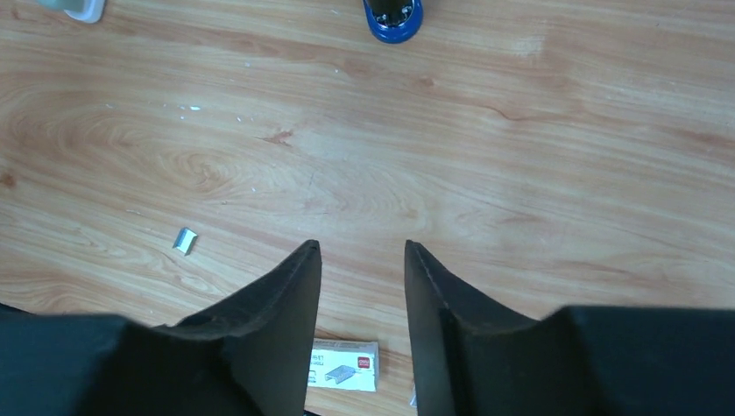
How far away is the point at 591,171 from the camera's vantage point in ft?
0.788

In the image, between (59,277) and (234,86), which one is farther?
(59,277)

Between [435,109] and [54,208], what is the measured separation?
1.096ft

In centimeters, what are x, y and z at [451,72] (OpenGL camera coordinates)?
(5.6, 9.1, -25.0)

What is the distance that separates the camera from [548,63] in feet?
0.784

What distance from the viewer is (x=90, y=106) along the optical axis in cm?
30.6

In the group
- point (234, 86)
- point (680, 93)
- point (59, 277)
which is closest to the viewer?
point (680, 93)

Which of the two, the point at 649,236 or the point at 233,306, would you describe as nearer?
the point at 233,306

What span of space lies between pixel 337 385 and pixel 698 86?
29.9 cm

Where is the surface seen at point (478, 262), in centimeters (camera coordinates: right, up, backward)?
(7.6, -3.7, -25.9)

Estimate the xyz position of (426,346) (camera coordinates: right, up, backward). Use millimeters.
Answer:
(14, -33, -91)

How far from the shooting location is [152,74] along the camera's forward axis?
292 millimetres

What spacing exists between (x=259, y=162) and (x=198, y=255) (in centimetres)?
9.2

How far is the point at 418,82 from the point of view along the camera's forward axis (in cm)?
25.5

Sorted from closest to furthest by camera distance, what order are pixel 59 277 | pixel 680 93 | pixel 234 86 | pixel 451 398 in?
pixel 451 398, pixel 680 93, pixel 234 86, pixel 59 277

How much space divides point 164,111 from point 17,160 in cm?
15.5

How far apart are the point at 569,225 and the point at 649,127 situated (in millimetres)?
76

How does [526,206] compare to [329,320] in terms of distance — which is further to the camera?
[329,320]

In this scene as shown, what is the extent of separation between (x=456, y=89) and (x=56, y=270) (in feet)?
1.216

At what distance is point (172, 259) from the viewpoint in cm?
30.4

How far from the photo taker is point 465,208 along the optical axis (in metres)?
0.257

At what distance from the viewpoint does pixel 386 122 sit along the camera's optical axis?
26.2 centimetres

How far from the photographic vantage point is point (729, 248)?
0.230m
